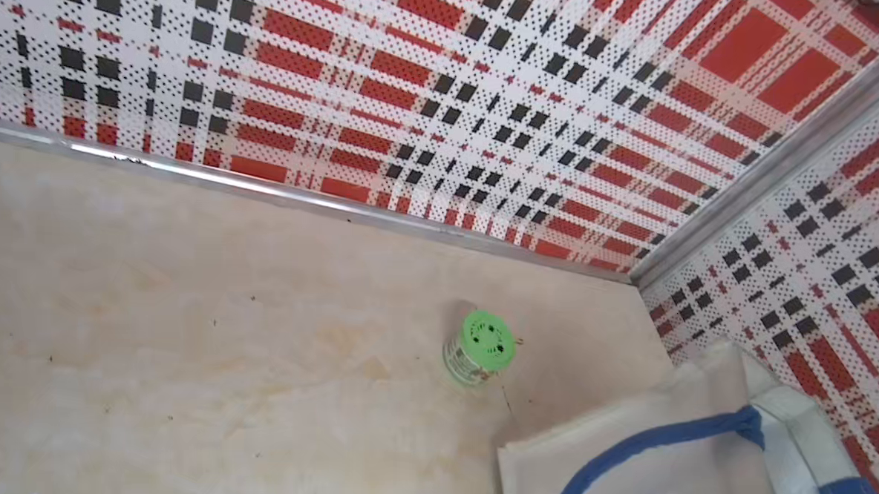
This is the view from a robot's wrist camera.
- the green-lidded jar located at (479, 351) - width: 82mm.
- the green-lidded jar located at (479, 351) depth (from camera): 547mm.
